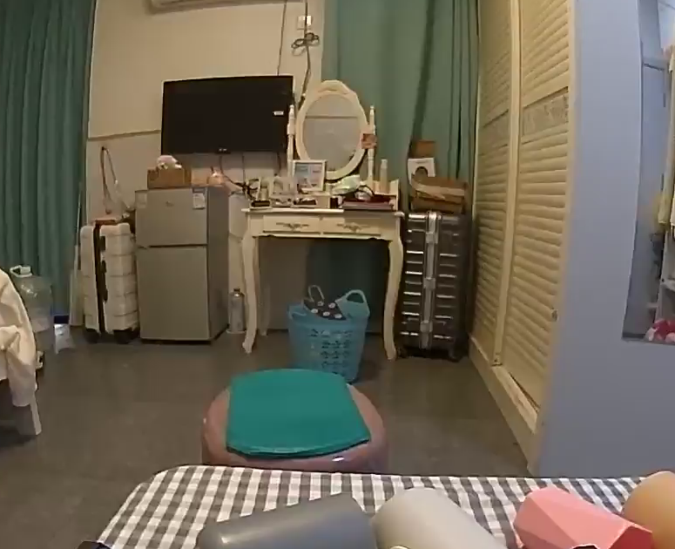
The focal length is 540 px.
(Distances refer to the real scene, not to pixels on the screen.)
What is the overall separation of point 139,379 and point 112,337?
745 mm

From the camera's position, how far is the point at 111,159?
2.987 m

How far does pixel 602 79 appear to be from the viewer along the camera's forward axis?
1.242 meters

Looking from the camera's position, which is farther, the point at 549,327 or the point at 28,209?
the point at 28,209

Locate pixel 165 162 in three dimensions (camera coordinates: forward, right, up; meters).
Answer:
(2.672, -0.883, 0.613)

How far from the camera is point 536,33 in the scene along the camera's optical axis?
1.733m

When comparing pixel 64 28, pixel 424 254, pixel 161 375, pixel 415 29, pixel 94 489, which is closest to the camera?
pixel 94 489

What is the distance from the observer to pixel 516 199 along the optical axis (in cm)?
201.4

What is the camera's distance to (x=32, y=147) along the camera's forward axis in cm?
303.7

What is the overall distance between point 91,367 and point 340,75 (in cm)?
194.6

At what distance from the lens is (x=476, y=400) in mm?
2026

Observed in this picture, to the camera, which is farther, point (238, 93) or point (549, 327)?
point (238, 93)

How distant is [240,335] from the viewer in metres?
2.859

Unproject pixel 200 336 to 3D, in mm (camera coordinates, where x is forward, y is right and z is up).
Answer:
(2711, -709, -308)

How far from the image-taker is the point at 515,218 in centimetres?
201.0

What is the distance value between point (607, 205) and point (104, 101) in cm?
281.1

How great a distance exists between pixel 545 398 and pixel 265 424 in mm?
1000

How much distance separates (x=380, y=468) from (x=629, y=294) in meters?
1.040

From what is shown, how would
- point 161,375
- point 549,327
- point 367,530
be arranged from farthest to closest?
point 161,375 → point 549,327 → point 367,530

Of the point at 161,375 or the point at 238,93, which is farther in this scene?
the point at 238,93

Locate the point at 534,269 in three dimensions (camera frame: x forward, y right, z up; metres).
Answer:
(1.721, 0.655, 0.036)

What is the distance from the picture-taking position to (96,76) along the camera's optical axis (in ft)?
9.599

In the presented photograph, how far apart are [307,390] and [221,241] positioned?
211.5 cm
